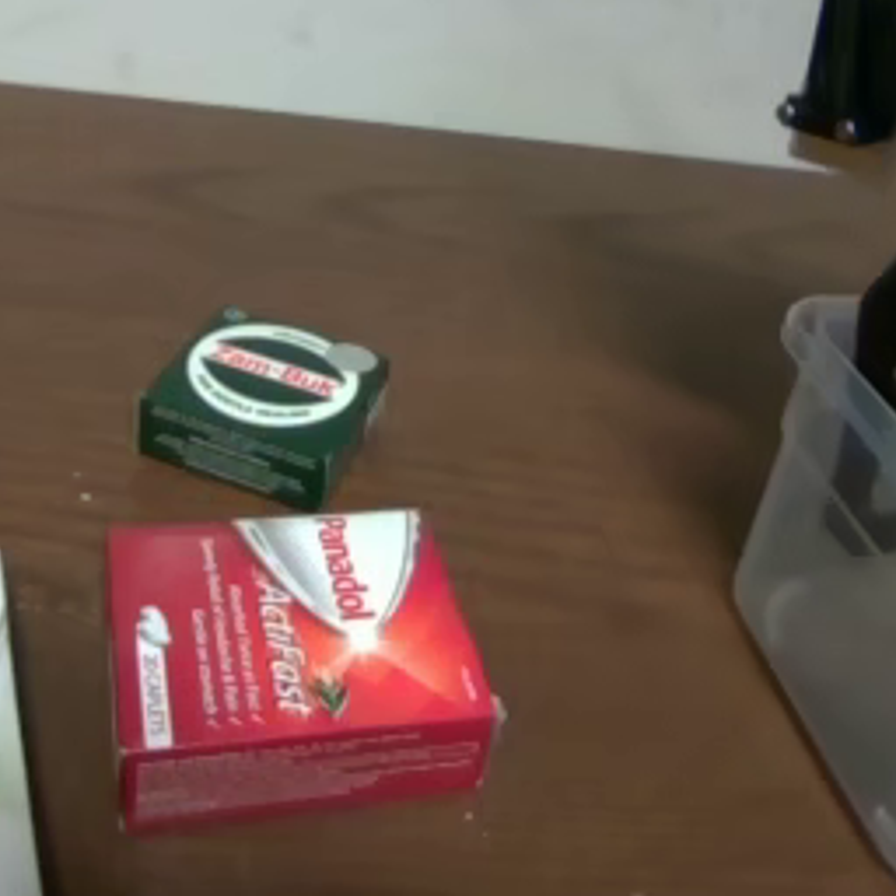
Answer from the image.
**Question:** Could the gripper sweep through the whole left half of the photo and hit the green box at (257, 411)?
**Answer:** Yes

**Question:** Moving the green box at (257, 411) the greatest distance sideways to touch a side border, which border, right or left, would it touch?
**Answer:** Right

